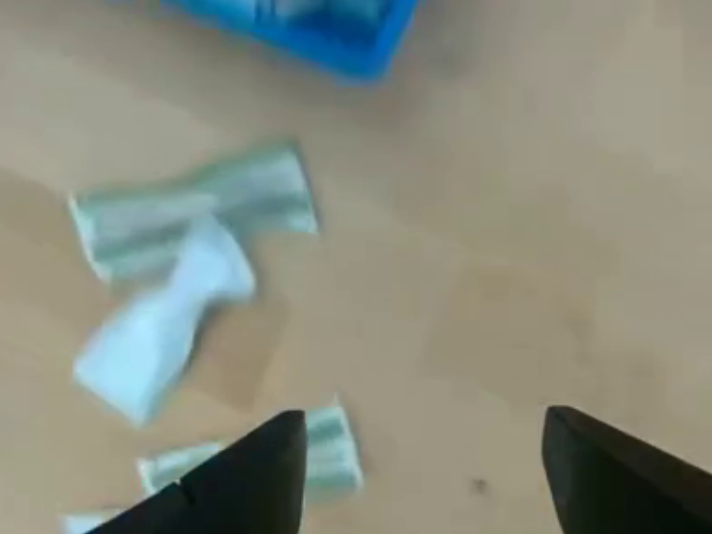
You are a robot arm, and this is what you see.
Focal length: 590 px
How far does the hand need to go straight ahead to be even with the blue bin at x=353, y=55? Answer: 71 mm.
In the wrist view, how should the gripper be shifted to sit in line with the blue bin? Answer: 14 mm to the left and 69 mm up.
